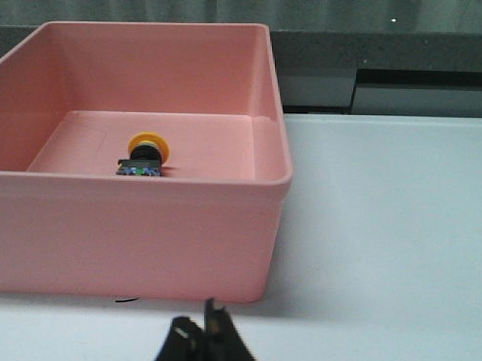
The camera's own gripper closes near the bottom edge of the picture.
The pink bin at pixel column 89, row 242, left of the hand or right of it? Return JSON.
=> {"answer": "left"}
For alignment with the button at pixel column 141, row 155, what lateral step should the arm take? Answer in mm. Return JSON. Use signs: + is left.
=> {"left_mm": 51}
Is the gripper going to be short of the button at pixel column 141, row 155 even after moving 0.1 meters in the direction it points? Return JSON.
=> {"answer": true}
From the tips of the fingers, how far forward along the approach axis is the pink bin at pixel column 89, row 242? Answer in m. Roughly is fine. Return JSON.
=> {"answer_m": 0.17}
